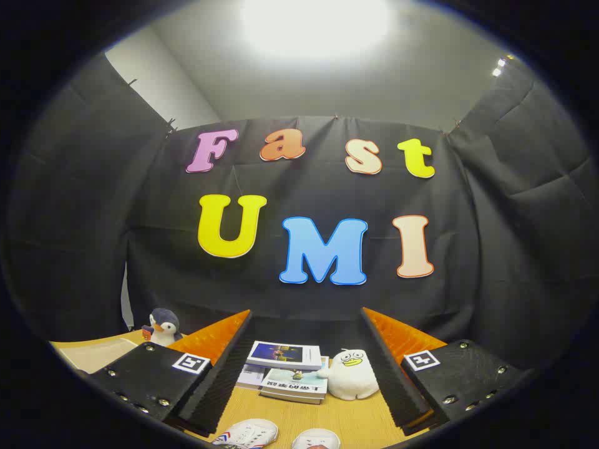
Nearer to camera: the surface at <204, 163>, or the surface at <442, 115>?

The surface at <204, 163>

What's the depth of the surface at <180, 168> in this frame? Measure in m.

Approx. 1.048 metres

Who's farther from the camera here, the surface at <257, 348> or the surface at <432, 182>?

The surface at <432, 182>

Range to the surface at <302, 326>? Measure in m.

Approx. 0.777 metres

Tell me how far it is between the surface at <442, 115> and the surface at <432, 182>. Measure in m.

Approx. 1.757 metres

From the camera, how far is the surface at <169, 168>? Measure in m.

Approx. 1.038 metres

